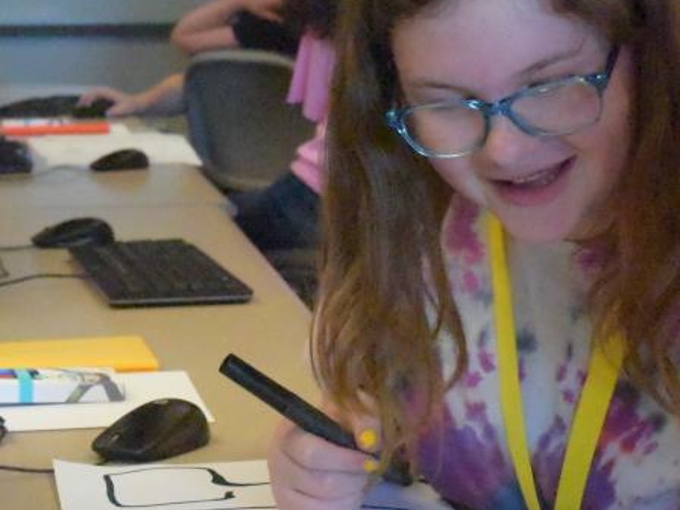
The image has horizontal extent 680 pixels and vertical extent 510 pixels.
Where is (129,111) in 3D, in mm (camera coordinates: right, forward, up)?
(-481, 4204, 328)

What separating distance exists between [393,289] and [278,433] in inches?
6.3

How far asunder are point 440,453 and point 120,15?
564cm

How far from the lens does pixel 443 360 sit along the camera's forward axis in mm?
1514

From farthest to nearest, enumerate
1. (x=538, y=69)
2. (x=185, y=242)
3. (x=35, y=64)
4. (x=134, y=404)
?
(x=35, y=64) → (x=185, y=242) → (x=134, y=404) → (x=538, y=69)

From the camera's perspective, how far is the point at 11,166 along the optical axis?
127 inches

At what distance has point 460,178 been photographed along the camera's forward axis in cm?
142

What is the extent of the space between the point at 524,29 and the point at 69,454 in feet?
1.77

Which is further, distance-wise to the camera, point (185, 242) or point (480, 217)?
point (185, 242)

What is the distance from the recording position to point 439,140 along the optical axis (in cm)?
137

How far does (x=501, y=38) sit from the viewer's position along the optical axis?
1309mm

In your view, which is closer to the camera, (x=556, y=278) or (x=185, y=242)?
(x=556, y=278)

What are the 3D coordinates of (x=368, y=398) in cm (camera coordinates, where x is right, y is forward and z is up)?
(2, 144, -11)

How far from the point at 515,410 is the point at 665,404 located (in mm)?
140

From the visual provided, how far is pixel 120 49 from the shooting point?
6.99m

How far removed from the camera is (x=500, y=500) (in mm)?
1459

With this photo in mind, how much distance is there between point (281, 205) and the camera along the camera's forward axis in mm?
3317

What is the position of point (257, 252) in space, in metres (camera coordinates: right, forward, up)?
(-0.11, 2.49, 0.00)

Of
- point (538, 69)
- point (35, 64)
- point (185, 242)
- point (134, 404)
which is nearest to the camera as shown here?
point (538, 69)

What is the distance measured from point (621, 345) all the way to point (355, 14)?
13.0 inches

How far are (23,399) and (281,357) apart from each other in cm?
29

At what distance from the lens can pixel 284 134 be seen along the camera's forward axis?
13.2 feet
